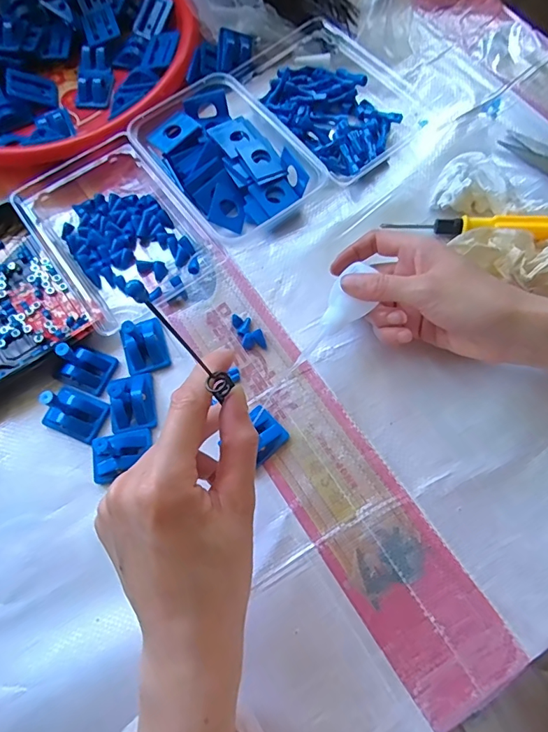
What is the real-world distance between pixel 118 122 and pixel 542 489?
18.72 inches

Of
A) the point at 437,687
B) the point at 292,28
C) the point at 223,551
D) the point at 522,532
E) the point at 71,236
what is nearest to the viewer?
the point at 223,551

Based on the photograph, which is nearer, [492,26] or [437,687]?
[437,687]

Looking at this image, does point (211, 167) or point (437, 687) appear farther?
point (211, 167)

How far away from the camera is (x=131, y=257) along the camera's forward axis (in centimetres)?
40.7

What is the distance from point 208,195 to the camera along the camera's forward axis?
0.41m

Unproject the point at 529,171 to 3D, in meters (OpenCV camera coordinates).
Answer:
(0.232, -0.176, 0.417)

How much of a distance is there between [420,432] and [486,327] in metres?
0.09

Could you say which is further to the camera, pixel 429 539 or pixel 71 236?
pixel 71 236

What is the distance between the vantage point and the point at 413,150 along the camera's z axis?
1.428 ft

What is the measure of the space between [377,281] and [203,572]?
0.715 ft

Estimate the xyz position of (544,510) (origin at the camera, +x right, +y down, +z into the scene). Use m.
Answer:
(0.188, 0.100, 0.319)

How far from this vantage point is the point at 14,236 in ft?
1.40

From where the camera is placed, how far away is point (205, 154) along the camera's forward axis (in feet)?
1.37

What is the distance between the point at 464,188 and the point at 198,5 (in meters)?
0.34

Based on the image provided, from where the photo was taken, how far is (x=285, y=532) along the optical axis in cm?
32.2

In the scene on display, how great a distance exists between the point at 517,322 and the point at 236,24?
42.4cm

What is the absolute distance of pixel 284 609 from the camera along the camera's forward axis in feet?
0.99

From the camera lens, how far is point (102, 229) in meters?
0.41

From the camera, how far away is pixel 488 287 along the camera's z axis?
299 mm

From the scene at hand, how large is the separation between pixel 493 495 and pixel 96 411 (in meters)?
0.30

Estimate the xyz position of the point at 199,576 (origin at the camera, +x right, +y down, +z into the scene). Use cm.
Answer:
(-3.3, 9.4, 20.6)

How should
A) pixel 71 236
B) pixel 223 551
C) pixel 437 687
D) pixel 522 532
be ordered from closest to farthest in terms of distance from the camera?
pixel 223 551, pixel 437 687, pixel 522 532, pixel 71 236
